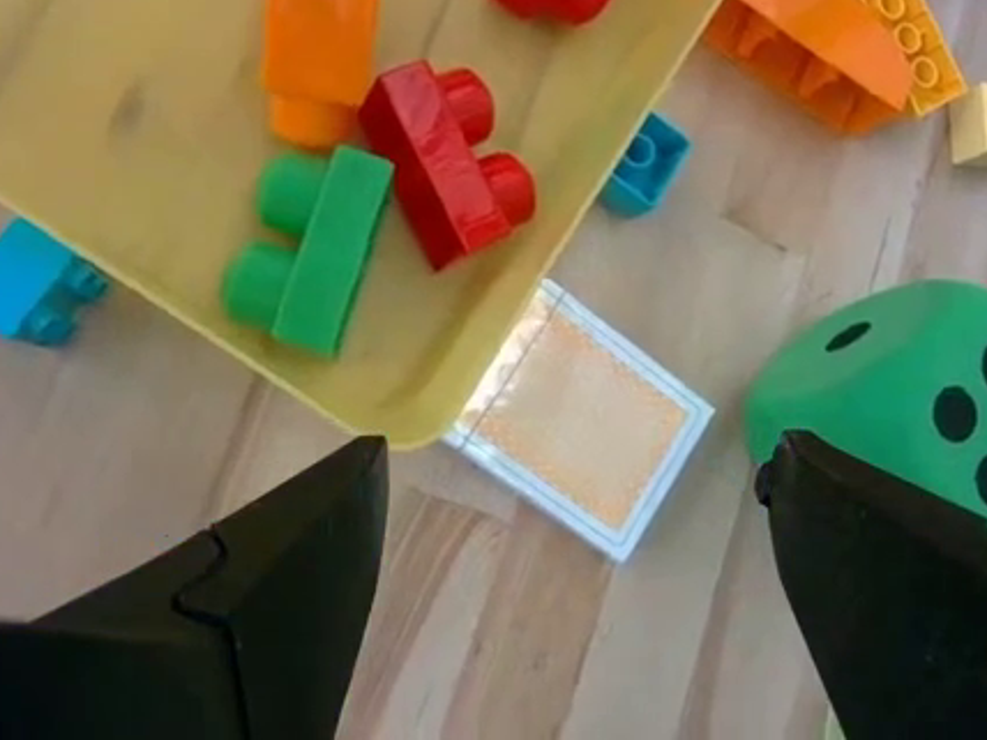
Prompt: Where would you grab the yellow tray near (31, 35), its right or left side, to pull it in toward the middle of the image? Return JSON.
Response: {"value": "right"}

Prompt: For someone behind the camera facing the same way, is the small green block near (294, 287) on their right-hand side? Return JSON.
Response: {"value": "no"}

Prompt: When the gripper slides sideways to push the small green block near (294, 287), which side of the gripper trails, right or left, from the camera's view? Return JSON.
Response: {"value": "right"}

Prompt: To bring the yellow tray near (31, 35) to the middle of the view, should the image content be dragged right or left? Return JSON.
Response: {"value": "right"}

Prompt: Trimming the image upward from its lower edge, which of the small green block near (294, 287) or the red block near (425, 116) is the last to be trimmed off? Return JSON.
Response: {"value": "the red block"}

Prompt: If the items were listed from top to bottom as they appear in the image, would the small green block near (294, 287) come before the red block near (425, 116)? Return JSON.
Response: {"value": "no"}

